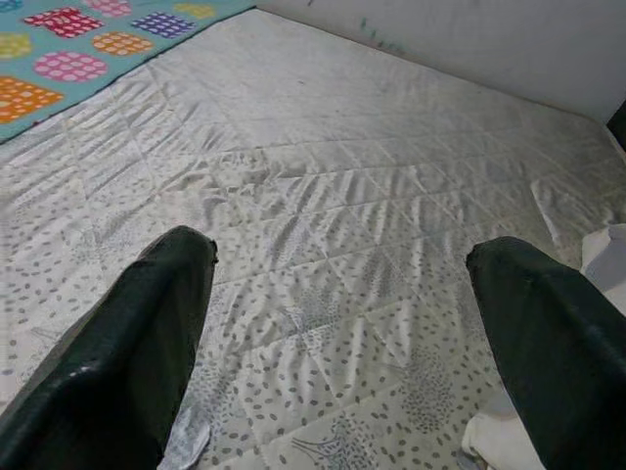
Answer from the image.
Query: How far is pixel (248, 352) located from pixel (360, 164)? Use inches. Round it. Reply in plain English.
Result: Between pixel (248, 352) and pixel (360, 164), the distance is 18 inches.
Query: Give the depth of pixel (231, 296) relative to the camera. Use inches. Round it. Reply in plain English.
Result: In camera coordinates, pixel (231, 296) has a depth of 20 inches.
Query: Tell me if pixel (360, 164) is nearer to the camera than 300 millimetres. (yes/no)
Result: no
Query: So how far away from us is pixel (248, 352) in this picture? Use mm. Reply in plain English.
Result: Looking through the camera, pixel (248, 352) is about 451 millimetres away.
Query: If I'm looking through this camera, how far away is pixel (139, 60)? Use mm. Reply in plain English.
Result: The z-distance from the camera to pixel (139, 60) is 884 millimetres.
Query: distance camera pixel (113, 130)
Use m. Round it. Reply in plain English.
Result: The camera is separated from pixel (113, 130) by 0.69 metres.
